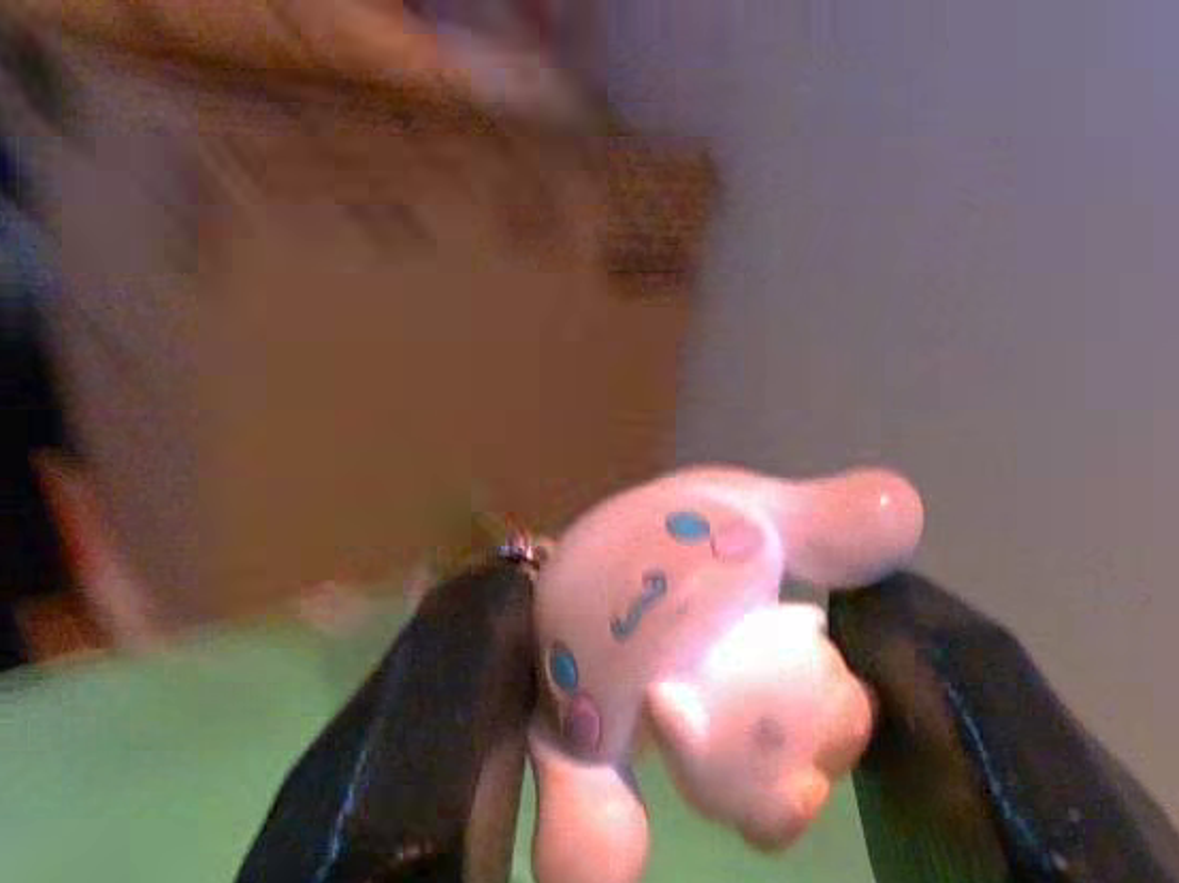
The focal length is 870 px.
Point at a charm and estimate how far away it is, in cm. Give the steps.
Location: (672, 640)
Endpoints: (543, 688), (867, 693)
Apparent span = √((867 - 543)² + (693 - 688)²) = 324 px
Physical span ≈ 3.1 cm
Distance from the camera = focal length × physical span / apparent span = 870 × 3.1 / 324 = 8.3 cm
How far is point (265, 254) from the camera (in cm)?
37.8
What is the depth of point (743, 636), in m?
0.08
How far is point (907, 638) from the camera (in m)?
0.08
